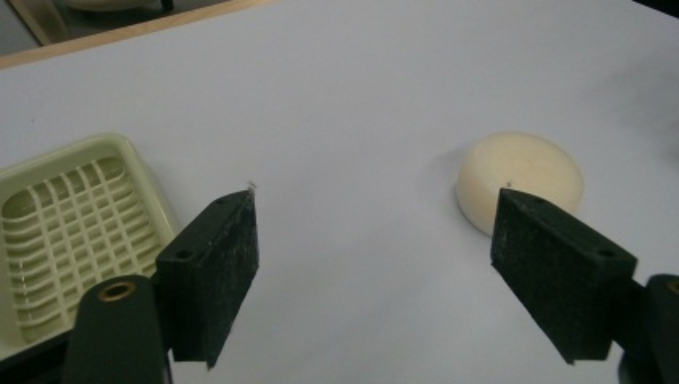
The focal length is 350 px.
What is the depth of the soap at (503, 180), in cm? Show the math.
Physical size ~ 6.8 cm
Edges: (455, 193), (573, 163)
Size in pixels = sqrt((573 - 455)**2 + (193 - 163)**2) = 122 px
Distance from the camera = focal length * physical size / size in pixels = 350 * 6.8 / 122 = 19.5 cm
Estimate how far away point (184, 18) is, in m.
0.376
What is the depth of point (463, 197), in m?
0.206
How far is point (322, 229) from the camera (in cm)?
21.0
